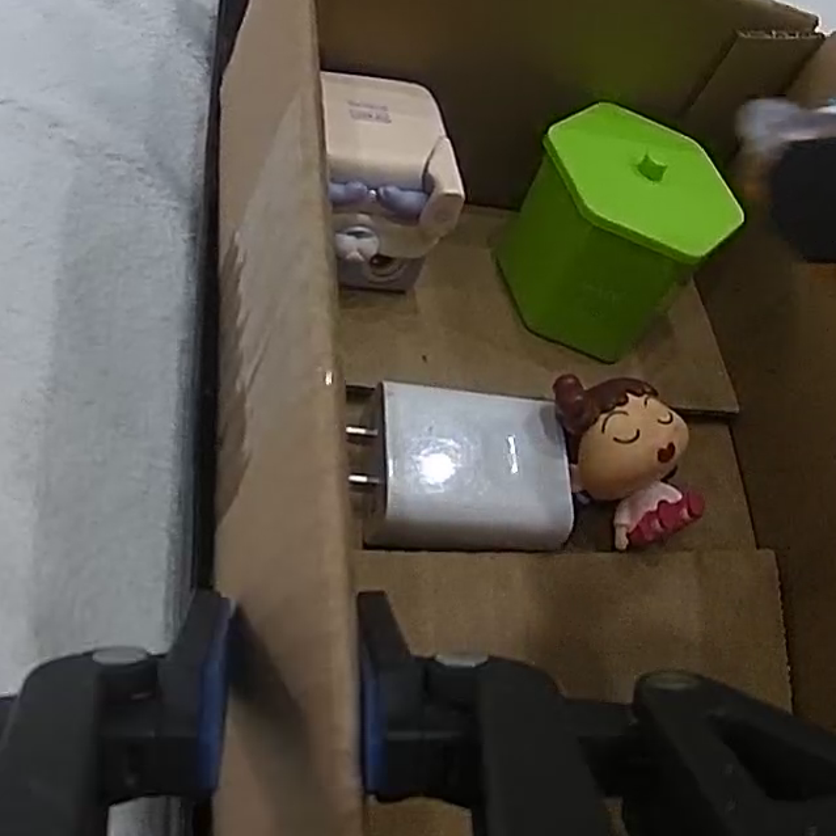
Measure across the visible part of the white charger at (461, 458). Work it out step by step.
Actual span ≈ 3.6 cm
Opposite edges: (461, 391), (461, 548)
Span in the image = 548 − 391 = 157 px
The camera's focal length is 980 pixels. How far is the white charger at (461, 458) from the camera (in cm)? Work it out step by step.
Distance = focal length × actual span ÷ span in the image = 980 × 3.6 ÷ 157 = 22.5 cm
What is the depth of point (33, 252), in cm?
25.0
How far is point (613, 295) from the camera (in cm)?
24.0
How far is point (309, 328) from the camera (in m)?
0.136
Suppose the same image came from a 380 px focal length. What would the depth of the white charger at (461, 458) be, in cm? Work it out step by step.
Distance = focal length × actual span ÷ span in the image = 380 × 3.6 ÷ 157 = 8.7 cm
